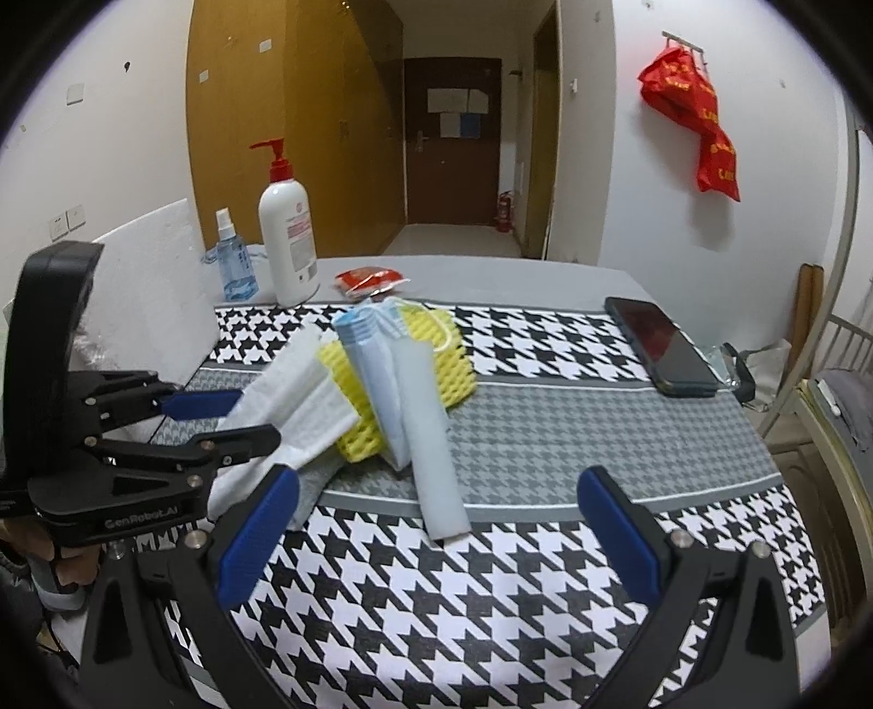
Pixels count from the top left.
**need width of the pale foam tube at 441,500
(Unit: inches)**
Roughly 0.8 in.

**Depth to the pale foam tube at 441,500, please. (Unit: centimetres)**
That's 15.6 cm.

